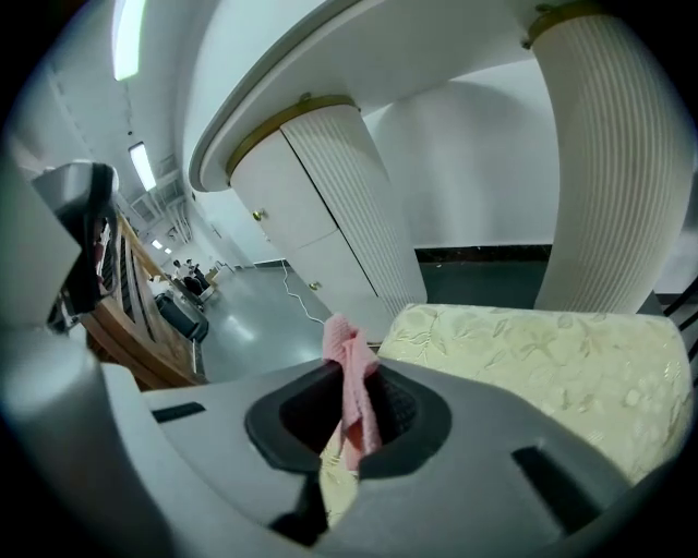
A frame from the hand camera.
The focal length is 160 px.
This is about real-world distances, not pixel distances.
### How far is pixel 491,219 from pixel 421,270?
~16.3 in

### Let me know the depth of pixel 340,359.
~3.8 in

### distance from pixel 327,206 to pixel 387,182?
~7.7 in

